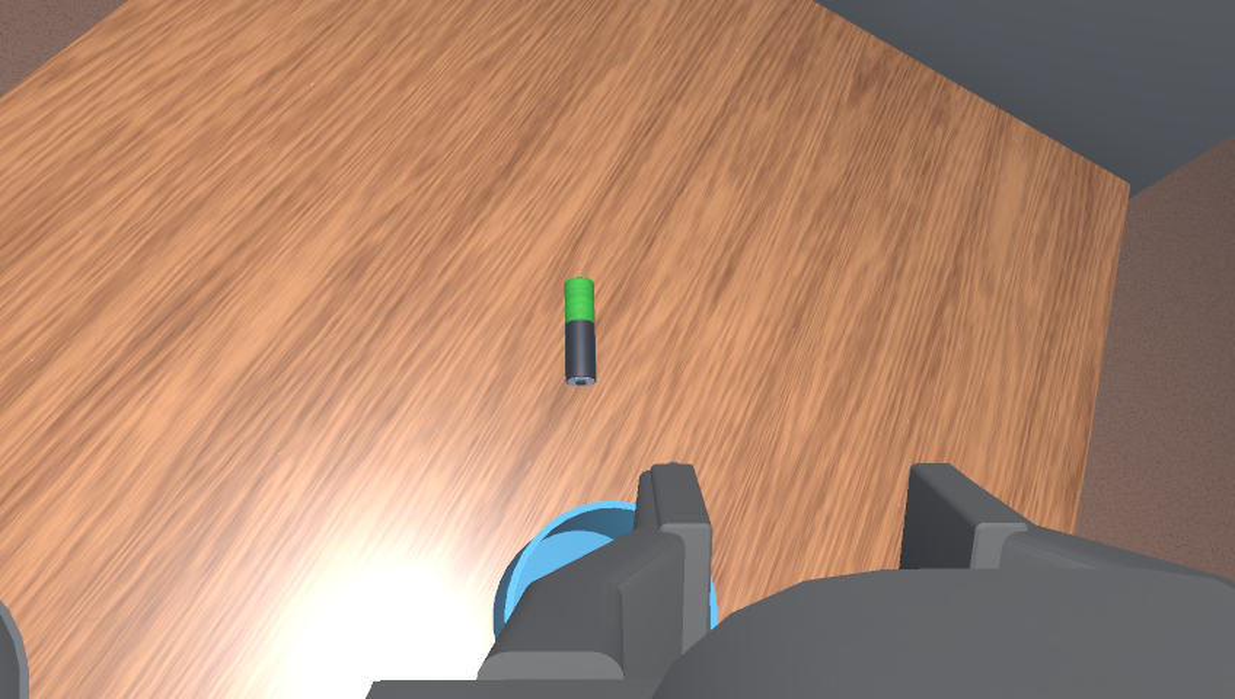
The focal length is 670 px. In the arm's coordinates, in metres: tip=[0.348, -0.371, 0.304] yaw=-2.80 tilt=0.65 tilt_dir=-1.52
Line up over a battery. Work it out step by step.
Battery: pixel (580, 332)
Spot straight below the gripper: (578, 583)
Offset right in the image ≈ -0.004 m
Offset up in the image ≈ 0.139 m
Image right, in the arm's axes = (cos(yaw), sin(yaw)) = (cos(-2.80), sin(-2.80)) = (-0.942, -0.335)
Image up, in the arm's axes = (-sin(yaw), cos(yaw)) = (0.335, -0.942)
Move = offset right · image right + offset up · image up = -0.004 · (-0.942, -0.335) + 0.139 · (0.335, -0.942) = (0.050, -0.130) m
New position = tip + move = (0.348, -0.371) + (0.050, -0.130) = (0.398, -0.501) m
Length of the move = √(0.050² + (-0.130)²) = 0.139 m
Lined up already (within 0.02 m)? 0.139 ≥ 0.02, so no
